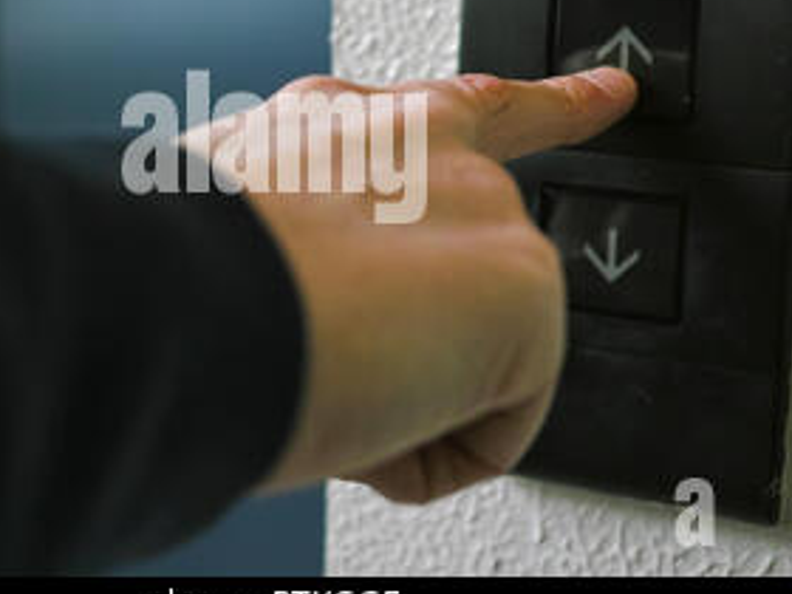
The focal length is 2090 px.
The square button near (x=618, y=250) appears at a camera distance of 0.541 metres.
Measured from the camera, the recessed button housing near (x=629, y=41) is 0.531 metres away.
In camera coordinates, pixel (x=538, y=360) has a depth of 0.423 metres.
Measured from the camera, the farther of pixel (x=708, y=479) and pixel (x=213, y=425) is pixel (x=708, y=479).
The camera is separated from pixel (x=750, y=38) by 0.518 metres.
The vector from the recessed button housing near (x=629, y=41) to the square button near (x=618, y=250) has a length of 0.054 metres.
